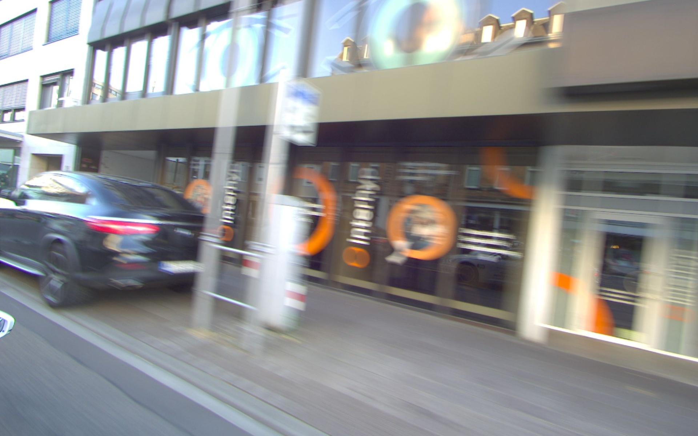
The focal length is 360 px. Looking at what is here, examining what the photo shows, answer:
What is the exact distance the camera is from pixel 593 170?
6504 millimetres

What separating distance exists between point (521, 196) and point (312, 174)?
168 inches

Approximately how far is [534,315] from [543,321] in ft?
2.63

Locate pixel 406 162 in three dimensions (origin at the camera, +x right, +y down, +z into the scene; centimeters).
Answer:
(107, -120, 684)

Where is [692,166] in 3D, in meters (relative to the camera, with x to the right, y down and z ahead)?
(5.51, -0.95, 5.79)

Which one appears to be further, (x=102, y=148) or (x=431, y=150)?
(x=102, y=148)

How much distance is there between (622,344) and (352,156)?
5984 millimetres

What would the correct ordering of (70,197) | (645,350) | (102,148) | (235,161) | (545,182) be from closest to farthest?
(70,197) → (545,182) → (645,350) → (235,161) → (102,148)

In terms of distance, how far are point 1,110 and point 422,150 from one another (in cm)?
2254

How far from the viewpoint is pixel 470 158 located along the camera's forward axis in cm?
682

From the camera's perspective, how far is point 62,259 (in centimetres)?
435

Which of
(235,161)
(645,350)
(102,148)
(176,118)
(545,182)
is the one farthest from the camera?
(102,148)

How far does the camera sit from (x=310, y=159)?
8.60 meters

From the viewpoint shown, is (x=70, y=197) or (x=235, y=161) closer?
(x=70, y=197)

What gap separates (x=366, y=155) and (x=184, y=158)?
6596 mm

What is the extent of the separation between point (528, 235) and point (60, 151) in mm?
16998

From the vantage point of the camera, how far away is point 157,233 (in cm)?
454

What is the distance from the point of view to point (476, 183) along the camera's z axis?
9.19 m

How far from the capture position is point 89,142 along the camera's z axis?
1364 centimetres

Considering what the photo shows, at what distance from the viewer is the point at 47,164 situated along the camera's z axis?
53.9 feet

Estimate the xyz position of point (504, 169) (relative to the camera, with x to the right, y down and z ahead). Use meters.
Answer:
(2.55, -0.94, 5.97)

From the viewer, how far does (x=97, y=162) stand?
1389 cm

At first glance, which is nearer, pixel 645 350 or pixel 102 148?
pixel 645 350
